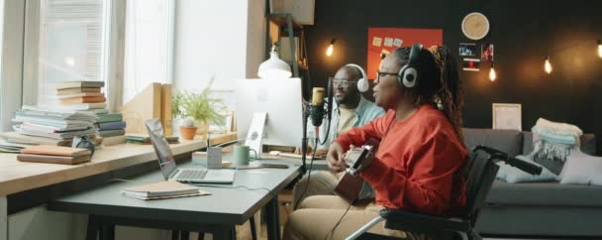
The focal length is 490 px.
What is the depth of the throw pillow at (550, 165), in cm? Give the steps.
Edges: (533, 158), (562, 168)
True size ~ 28.2 cm
Size in the image = sqrt((562 - 533)**2 + (168 - 158)**2) = 31 px
Depth = focal length * true size / size in the image = 490 * 28.2 / 31 = 445.7 cm
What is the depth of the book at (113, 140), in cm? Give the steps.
Edges: (101, 142), (126, 139)
True size ~ 12.2 cm
Size in the image = sqrt((126 - 101)**2 + (142 - 139)**2) = 25 px
Depth = focal length * true size / size in the image = 490 * 12.2 / 25 = 239.1 cm
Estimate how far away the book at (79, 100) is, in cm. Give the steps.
Edges: (59, 101), (105, 99)
True size ~ 20.7 cm
Size in the image = sqrt((105 - 59)**2 + (101 - 99)**2) = 46 px
Depth = focal length * true size / size in the image = 490 * 20.7 / 46 = 220.5 cm
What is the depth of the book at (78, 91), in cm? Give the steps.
Edges: (56, 92), (101, 89)
True size ~ 19.7 cm
Size in the image = sqrt((101 - 56)**2 + (92 - 89)**2) = 45 px
Depth = focal length * true size / size in the image = 490 * 19.7 / 45 = 214.5 cm
